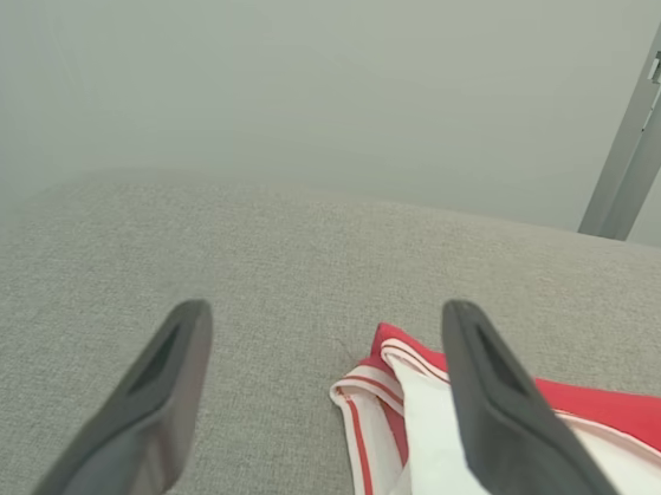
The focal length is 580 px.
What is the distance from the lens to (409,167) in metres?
0.83

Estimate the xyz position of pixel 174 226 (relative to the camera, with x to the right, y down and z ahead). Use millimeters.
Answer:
(-118, -16, 436)

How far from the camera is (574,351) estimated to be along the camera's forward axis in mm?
351

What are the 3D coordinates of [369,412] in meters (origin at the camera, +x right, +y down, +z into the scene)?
(0.020, 0.082, 0.283)

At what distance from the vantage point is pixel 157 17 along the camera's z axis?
2.525 ft

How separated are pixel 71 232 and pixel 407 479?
12.07 inches

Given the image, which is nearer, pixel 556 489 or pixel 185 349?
pixel 556 489

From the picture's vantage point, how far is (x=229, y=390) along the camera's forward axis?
0.29m

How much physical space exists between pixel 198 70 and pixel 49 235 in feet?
1.47

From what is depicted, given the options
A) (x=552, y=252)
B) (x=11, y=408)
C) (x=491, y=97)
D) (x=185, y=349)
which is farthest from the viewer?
(x=491, y=97)

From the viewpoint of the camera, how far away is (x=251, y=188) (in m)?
0.53

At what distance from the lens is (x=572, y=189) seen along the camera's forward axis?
822 mm

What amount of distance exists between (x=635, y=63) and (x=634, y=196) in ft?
0.60

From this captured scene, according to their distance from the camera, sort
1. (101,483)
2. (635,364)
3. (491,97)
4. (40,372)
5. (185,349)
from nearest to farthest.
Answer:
(101,483)
(185,349)
(40,372)
(635,364)
(491,97)

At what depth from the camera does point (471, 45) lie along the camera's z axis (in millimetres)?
750

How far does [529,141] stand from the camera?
0.80 metres

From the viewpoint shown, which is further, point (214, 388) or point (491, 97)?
point (491, 97)

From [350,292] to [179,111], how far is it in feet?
1.80

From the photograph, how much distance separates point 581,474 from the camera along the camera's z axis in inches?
2.71

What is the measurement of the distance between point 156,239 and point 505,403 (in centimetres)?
37.0

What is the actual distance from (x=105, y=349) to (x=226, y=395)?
0.246ft

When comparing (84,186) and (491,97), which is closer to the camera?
(84,186)

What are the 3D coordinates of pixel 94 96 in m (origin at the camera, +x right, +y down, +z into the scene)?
(-0.337, -0.216, 0.823)
